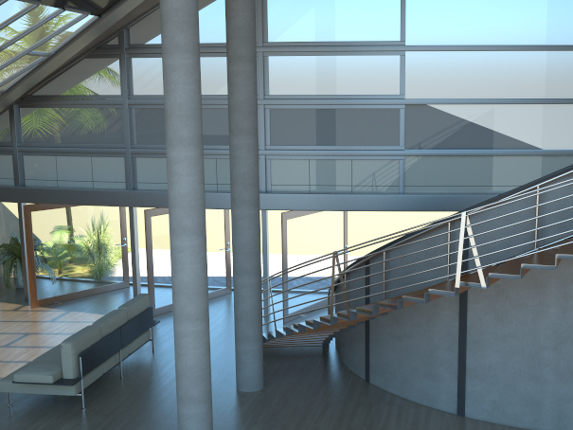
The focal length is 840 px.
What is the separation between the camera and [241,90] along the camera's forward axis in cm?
1085

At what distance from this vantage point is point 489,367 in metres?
10.00

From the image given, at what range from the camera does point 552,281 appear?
947 centimetres

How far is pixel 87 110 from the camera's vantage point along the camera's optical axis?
1587 cm

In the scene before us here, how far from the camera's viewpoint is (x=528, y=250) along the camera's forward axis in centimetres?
956

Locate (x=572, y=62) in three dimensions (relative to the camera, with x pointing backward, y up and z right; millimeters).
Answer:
(-14157, 2606, 4891)

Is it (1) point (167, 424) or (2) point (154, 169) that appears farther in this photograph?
(2) point (154, 169)

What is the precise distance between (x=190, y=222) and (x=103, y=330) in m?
3.58

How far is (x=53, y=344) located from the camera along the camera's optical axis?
13915 mm

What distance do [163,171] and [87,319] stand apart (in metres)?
2.99

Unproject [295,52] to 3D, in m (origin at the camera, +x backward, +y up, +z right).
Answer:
(-14.65, 2.80, 0.17)

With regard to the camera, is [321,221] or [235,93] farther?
[321,221]

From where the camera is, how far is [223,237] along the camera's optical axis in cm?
1696

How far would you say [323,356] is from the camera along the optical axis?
12.9m

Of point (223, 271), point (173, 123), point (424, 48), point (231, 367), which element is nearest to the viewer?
point (173, 123)

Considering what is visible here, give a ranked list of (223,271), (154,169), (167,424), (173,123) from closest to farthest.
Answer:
(173,123) < (167,424) < (154,169) < (223,271)

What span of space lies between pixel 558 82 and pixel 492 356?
20.4 feet

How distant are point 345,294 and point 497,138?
19.5 feet

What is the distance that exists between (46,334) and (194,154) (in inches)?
277

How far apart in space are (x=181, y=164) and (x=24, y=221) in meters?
8.94

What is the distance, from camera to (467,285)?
8.69 m

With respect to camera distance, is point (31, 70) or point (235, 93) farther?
point (31, 70)

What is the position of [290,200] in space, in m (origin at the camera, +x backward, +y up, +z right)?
(-14.76, 0.25, 0.07)
